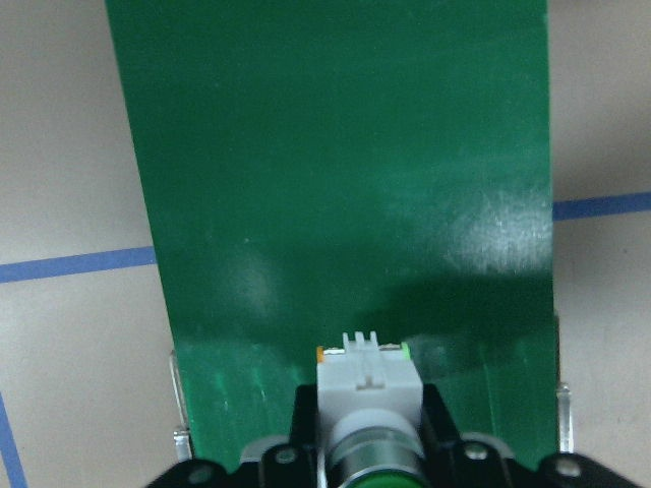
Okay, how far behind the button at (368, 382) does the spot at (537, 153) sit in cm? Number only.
2.4
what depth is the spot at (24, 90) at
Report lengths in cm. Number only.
23.4
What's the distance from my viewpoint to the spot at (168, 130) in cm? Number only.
16.9
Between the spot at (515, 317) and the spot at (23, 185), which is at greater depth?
spot at (23, 185)
